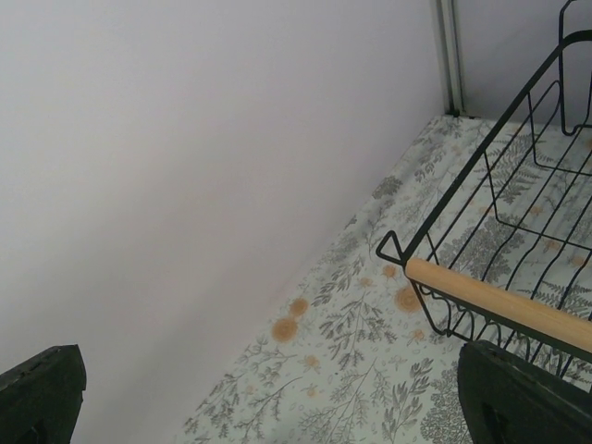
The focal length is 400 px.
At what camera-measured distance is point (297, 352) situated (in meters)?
0.554

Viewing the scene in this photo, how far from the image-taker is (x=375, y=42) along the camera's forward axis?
0.604 metres

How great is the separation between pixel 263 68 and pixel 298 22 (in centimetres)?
7.7

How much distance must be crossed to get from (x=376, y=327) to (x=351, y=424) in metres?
0.124

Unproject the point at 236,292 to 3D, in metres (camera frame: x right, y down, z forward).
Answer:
(-0.083, 0.097, 0.546)

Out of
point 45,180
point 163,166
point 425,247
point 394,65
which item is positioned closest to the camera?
point 45,180

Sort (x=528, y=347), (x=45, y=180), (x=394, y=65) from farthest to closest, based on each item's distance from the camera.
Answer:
(x=394, y=65) → (x=528, y=347) → (x=45, y=180)

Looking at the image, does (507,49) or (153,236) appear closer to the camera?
(153,236)

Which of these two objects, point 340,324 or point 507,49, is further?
point 507,49

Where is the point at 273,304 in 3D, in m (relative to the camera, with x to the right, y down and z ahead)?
(-0.036, 0.125, 0.607)

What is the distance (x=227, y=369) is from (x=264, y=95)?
0.383 metres

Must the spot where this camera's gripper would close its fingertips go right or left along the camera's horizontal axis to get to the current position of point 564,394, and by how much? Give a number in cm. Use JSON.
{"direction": "right", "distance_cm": 5.0}

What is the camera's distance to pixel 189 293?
489 mm

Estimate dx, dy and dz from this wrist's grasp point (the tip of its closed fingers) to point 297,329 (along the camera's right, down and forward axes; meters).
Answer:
(0.008, 0.121, 0.485)

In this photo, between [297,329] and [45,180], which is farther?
[297,329]

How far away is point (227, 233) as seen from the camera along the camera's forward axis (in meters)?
0.506

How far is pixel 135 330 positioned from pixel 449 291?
33.6cm

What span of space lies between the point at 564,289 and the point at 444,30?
0.457m

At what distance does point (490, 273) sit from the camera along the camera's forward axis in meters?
0.536

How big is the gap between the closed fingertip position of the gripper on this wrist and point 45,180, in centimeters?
33.5

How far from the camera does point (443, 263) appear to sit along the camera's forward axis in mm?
571

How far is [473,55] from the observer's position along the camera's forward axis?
2.366 ft

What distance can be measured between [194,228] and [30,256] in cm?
17.5

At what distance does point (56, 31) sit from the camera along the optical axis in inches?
12.38

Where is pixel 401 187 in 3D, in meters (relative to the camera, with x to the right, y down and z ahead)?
(0.177, -0.059, 0.695)

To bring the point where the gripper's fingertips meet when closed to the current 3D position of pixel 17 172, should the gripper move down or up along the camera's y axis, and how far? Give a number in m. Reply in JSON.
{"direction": "up", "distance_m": 0.077}

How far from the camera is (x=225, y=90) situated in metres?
0.445
